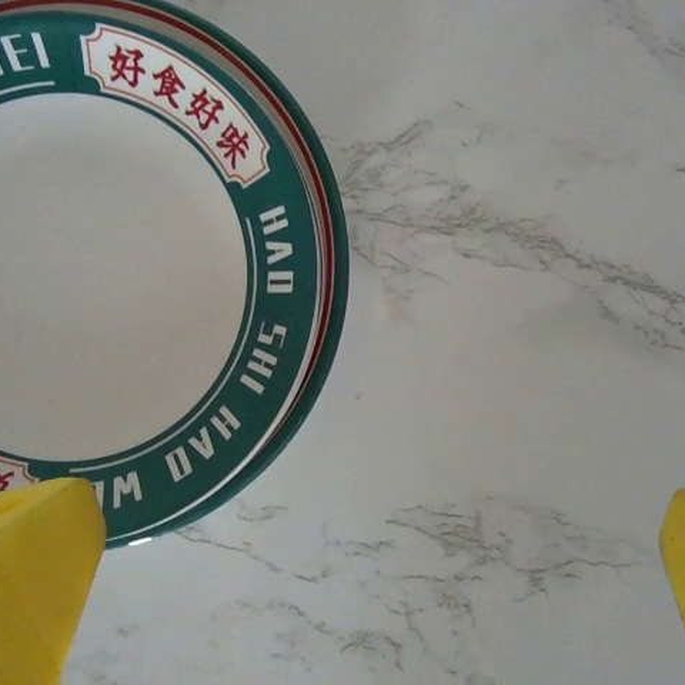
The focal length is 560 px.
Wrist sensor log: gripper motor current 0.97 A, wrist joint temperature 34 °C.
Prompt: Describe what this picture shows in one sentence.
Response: A round white dish with a green rim and red and white lettering sits on a marble-patterned surface, with yellow gripper tips at the lower edges.

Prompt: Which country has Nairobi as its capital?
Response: Nairobi is the capital of Kenya.

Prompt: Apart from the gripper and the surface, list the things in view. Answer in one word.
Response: Plate

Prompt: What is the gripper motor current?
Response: The gripper motor current is 0.97 A.

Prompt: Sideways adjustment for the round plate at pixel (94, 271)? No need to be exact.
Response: About 4 in to the left.

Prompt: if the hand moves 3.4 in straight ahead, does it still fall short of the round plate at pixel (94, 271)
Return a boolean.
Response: True

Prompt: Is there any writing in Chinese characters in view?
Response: Yes, there are red Chinese characters in view.

